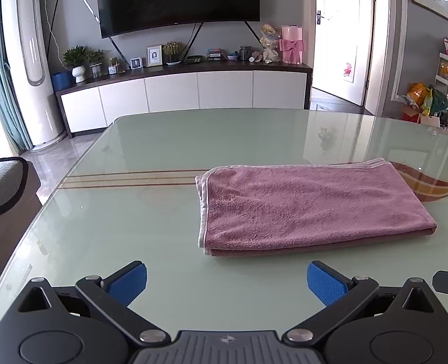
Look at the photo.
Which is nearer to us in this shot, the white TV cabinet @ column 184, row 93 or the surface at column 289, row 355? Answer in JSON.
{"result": "surface at column 289, row 355"}

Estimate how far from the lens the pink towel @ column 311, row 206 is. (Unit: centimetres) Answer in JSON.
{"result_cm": 31.4}

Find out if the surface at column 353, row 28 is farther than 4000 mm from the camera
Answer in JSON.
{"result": false}

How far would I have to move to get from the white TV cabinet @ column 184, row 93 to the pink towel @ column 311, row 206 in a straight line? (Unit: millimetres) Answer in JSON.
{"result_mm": 1571}

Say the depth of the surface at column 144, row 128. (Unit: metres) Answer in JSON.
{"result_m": 0.594}

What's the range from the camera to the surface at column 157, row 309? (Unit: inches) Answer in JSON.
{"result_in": 8.7}

